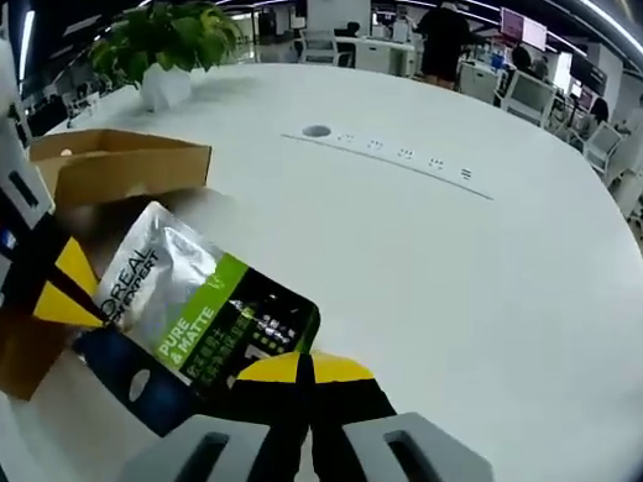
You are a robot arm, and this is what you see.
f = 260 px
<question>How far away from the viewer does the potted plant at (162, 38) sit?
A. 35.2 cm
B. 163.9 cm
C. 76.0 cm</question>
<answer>A</answer>
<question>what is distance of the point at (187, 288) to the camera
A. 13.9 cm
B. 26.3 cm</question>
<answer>A</answer>
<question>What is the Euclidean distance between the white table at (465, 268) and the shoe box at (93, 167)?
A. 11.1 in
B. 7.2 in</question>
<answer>A</answer>
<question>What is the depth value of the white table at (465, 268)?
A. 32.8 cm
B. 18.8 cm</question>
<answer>B</answer>
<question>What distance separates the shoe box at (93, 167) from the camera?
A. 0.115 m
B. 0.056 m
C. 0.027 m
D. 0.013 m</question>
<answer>A</answer>
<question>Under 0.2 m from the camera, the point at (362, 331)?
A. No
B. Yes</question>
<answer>B</answer>
